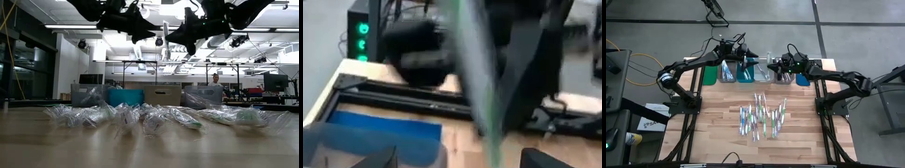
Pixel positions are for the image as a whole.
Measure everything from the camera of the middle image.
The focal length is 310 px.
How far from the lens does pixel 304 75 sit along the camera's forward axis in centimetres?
228.6

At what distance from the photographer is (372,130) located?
1.774ft

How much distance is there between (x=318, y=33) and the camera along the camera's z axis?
117.36 inches

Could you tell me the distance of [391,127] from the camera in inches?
21.86

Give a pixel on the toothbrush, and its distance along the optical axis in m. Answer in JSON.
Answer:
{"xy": [475, 80], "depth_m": 0.160}

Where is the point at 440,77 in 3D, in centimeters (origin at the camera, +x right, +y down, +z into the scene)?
(-1.0, -0.5, 26.6)

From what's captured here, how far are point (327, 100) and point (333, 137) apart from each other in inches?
4.91

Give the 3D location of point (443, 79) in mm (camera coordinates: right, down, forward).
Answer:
(-8, -4, 269)

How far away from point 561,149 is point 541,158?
0.55m

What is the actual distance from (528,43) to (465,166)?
1.157 feet

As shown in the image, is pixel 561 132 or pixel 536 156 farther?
pixel 561 132

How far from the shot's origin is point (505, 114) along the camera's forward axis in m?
0.18

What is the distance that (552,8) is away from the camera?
0.795 feet

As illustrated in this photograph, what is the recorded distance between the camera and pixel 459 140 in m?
0.57

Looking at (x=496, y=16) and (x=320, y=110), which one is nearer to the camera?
(x=496, y=16)

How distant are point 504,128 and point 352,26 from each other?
7.120ft

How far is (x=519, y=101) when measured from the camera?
0.635 feet

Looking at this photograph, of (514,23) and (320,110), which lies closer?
(514,23)
